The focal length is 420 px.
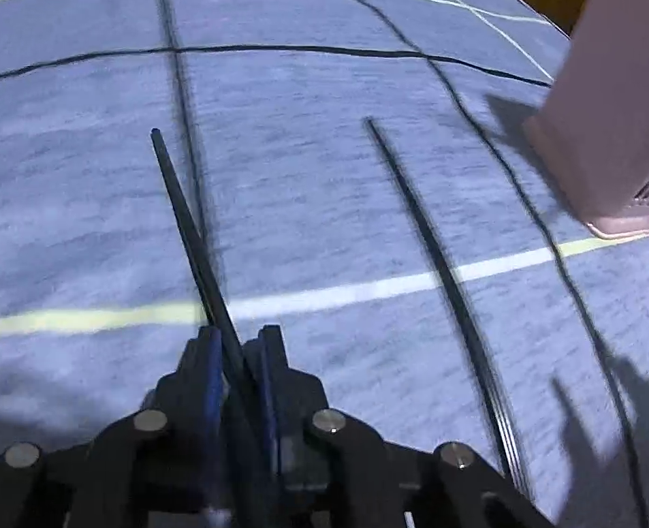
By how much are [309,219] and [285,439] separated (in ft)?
0.322

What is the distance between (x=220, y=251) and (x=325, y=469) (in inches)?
3.56

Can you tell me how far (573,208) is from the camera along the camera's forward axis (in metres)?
0.214

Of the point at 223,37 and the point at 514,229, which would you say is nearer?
the point at 514,229

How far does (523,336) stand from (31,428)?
17.6 cm

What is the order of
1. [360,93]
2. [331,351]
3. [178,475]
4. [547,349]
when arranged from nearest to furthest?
[178,475] < [331,351] < [547,349] < [360,93]

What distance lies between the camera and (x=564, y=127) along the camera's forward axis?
0.712ft

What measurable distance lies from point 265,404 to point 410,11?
0.351m

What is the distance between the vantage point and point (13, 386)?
96 millimetres

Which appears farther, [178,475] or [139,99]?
[139,99]

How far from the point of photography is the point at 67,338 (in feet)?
0.363

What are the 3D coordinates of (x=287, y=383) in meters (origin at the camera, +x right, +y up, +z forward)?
(-0.008, -0.028, 0.094)

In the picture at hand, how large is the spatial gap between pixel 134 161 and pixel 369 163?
103mm

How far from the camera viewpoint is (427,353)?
142 millimetres

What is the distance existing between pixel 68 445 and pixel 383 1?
382 millimetres

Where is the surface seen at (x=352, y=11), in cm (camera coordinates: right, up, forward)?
(3.0, 19.3, 28.5)

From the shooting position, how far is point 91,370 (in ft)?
0.354

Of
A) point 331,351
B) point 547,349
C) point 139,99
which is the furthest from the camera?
point 139,99

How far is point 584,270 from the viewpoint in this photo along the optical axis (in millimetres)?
187

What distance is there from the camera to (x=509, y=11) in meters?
0.425

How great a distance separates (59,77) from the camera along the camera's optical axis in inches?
6.79

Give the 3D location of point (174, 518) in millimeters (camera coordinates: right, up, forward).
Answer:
(-36, -70, 93)

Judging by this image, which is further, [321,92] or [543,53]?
[543,53]
